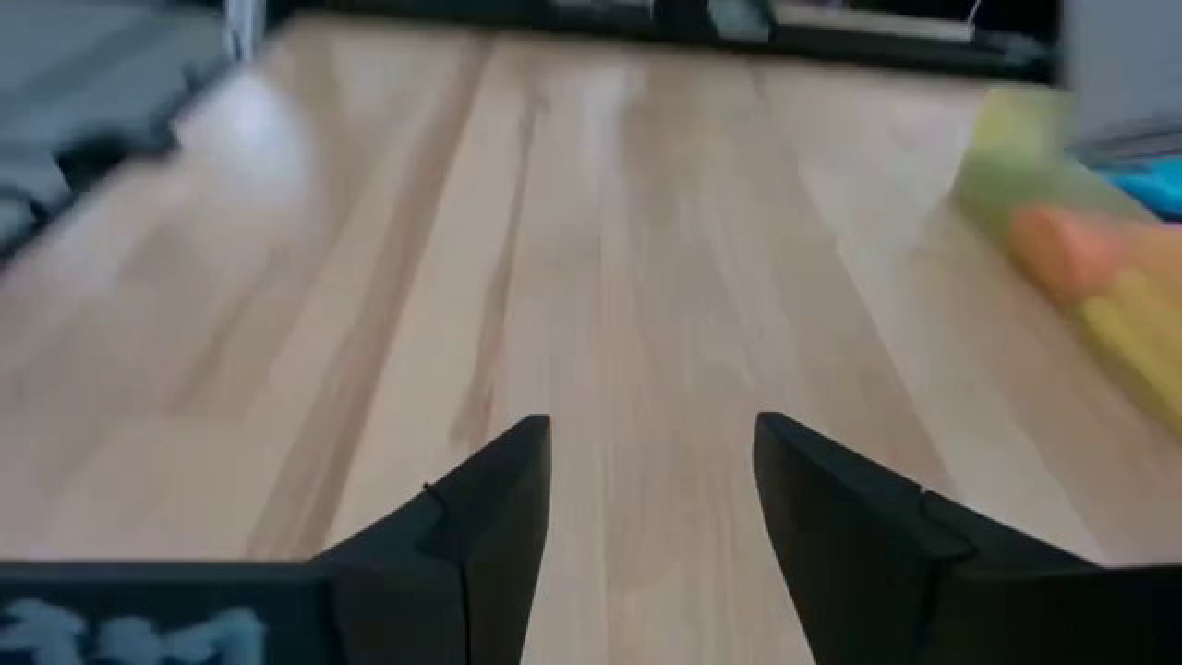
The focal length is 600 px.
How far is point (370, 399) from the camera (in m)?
0.240
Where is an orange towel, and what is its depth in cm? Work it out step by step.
Pixel: (1068, 250)
Edge pixels: (1045, 290), (1083, 214)
Span in pixels = √((1083 - 1045)² + (290 - 214)²) = 85 px
Physical span ≈ 4.3 cm
Depth = focal length × physical span / span in pixels = 600 × 4.3 / 85 = 30.4 cm
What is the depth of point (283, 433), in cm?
22.5
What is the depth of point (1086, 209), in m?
0.299
